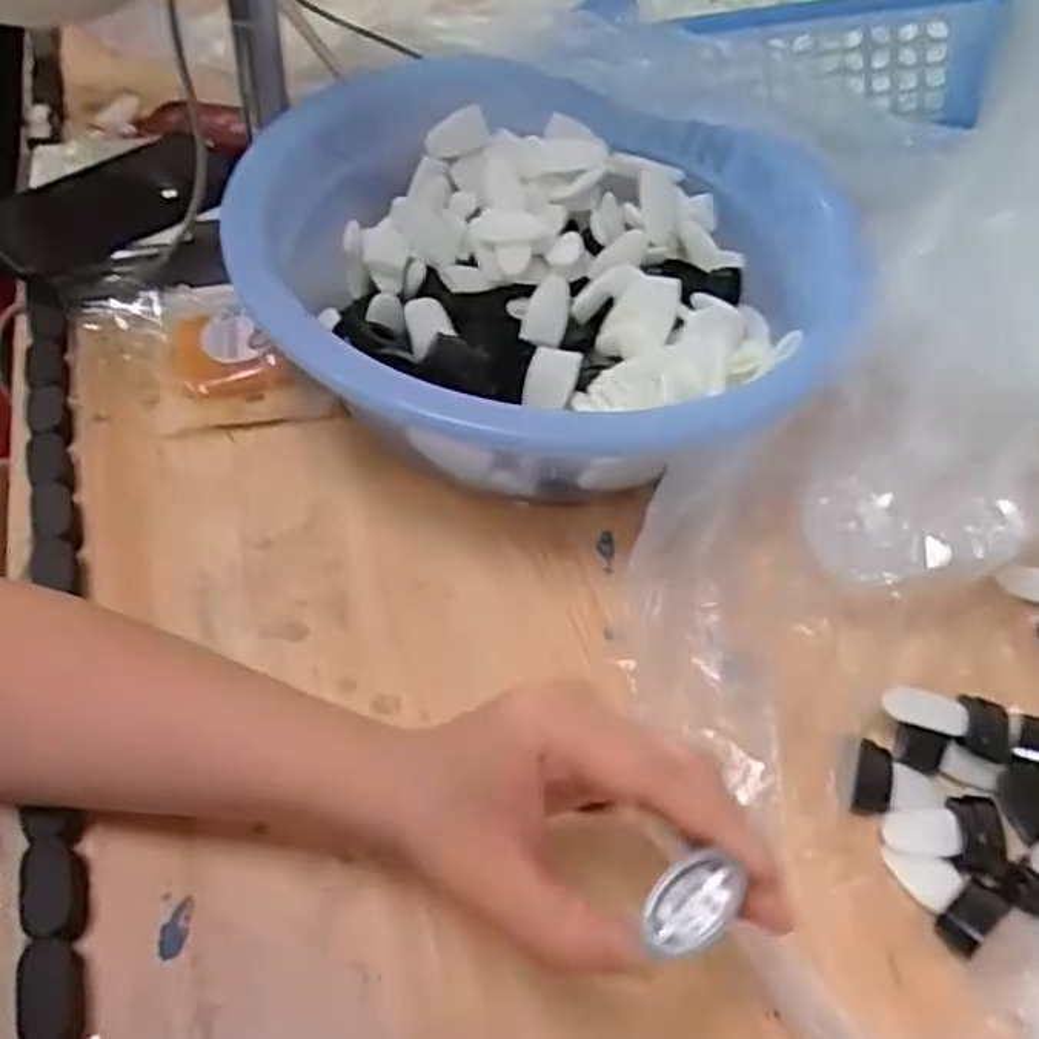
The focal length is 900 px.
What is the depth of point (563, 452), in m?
0.47
